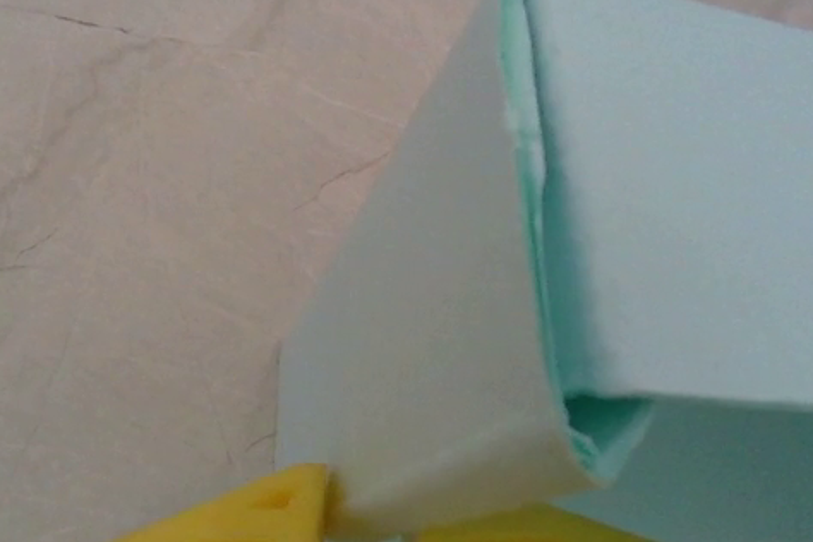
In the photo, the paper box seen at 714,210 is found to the right of the gripper.
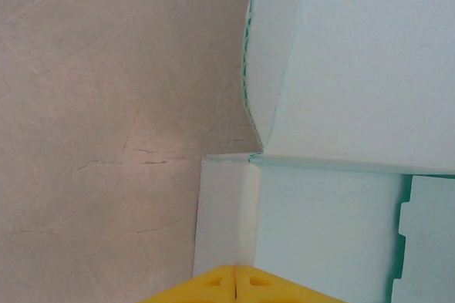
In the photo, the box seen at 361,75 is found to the right of the gripper.
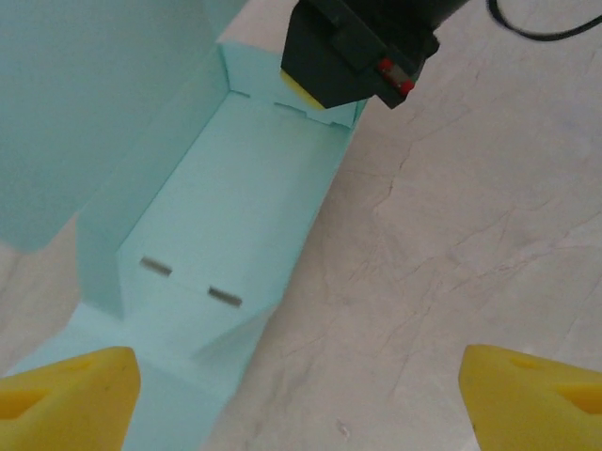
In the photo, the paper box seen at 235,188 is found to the left of the gripper.
